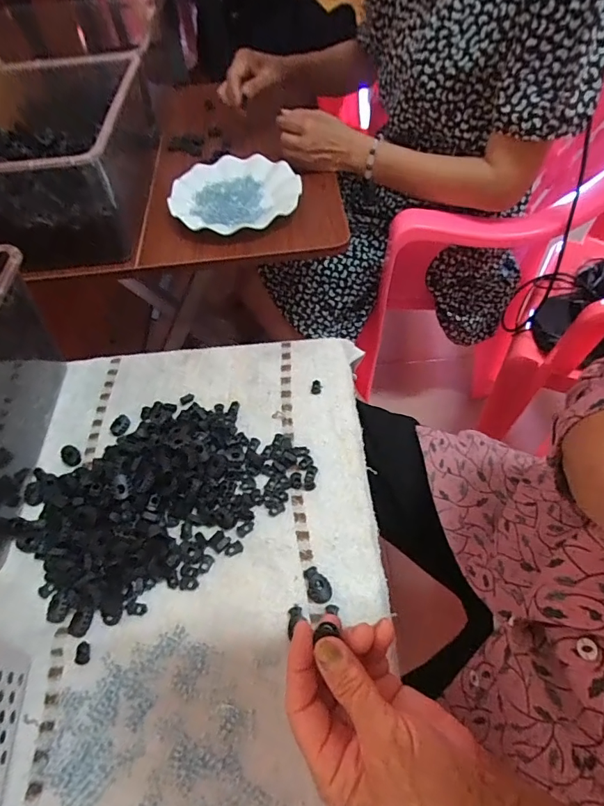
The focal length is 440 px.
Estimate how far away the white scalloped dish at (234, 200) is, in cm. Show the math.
Opposite edges: (167, 197), (302, 193)
Real size: about 19.4 cm
Apparent size = sqrt((302 - 167)^2 + (197 - 193)^2) = 135 px
Distance = focal length * real size / apparent size = 440 * 19.4 / 135 = 63.2 cm
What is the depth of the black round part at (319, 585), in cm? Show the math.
Opposite edges: (313, 566), (321, 604)
Real size: about 3.2 cm
Apparent size = sqrt((321 - 313)^2 + (604 - 566)^2) = 39 px
Distance = focal length * real size / apparent size = 440 * 3.2 / 39 = 36.1 cm
